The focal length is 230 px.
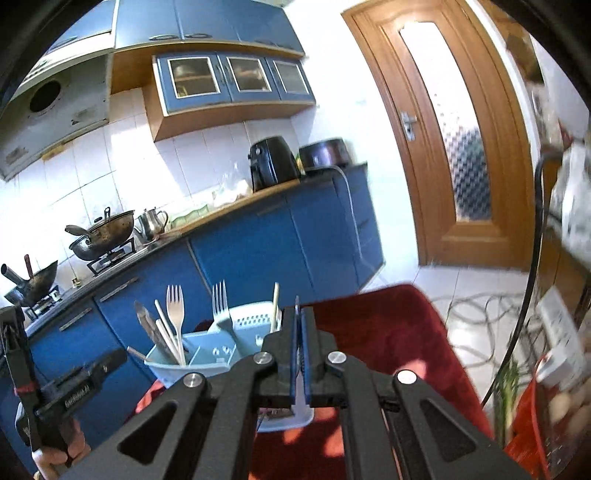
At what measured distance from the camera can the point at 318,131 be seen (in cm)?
152.0

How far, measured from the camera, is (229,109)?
1.008 metres

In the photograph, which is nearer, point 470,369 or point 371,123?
point 470,369

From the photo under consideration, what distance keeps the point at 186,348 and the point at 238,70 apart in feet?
4.506

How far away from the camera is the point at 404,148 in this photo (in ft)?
3.867

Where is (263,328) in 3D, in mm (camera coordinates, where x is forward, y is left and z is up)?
(250, 38, -83)

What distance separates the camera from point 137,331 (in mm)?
566

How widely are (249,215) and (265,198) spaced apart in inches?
4.06

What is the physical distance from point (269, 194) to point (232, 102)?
0.605m

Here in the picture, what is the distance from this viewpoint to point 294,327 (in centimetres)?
10.5

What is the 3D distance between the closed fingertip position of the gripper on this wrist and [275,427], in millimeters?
215

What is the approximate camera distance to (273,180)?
1.156 m

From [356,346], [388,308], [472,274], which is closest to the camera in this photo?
[356,346]

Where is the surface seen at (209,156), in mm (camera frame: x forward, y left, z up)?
(1203, 523, 606)

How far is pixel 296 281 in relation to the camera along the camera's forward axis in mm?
1039

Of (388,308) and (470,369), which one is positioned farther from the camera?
(470,369)

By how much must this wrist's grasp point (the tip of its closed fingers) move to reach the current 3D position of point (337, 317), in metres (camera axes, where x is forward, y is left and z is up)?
(0.302, -0.080, -0.085)

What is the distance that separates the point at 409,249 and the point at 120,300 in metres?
1.670

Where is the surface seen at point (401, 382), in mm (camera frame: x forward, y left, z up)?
(62, -36, -43)

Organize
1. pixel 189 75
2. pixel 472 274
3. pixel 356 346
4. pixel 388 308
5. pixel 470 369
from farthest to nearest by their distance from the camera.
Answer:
pixel 472 274 > pixel 189 75 > pixel 470 369 > pixel 388 308 > pixel 356 346

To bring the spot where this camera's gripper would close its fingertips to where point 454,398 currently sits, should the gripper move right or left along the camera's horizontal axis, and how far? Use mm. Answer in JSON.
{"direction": "right", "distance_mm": 190}

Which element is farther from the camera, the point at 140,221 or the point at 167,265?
the point at 140,221

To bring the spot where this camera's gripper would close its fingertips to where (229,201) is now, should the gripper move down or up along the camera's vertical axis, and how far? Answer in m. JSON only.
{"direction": "up", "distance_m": 0.309}

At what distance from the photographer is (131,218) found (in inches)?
28.18

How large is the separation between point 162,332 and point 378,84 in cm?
158.4

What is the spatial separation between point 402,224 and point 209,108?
139.3cm

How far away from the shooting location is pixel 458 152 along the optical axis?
96.4cm
